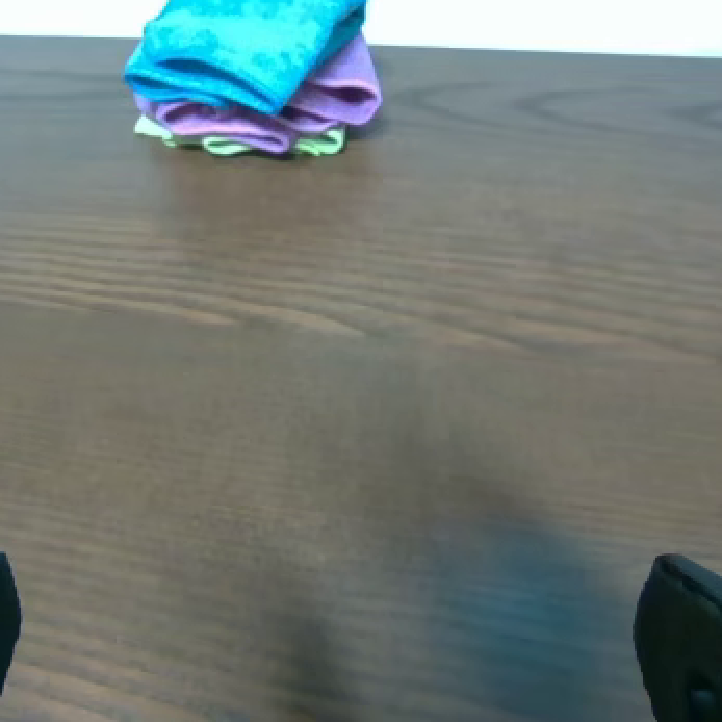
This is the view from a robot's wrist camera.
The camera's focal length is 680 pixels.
alignment move for the bright blue cloth seen at [248, 28]? 4.2 cm to the left, 6.8 cm up
need to line up on the purple cloth seen at [338, 98], how much each way 1.0 cm to the right, 2.7 cm up
Along the direction of approach, how far does the purple cloth seen at [338, 98] lie ahead of the tips? 38.1 cm
Along the approach direction, how far must the gripper still advance to reach the bright blue cloth seen at [248, 28]? 36.2 cm
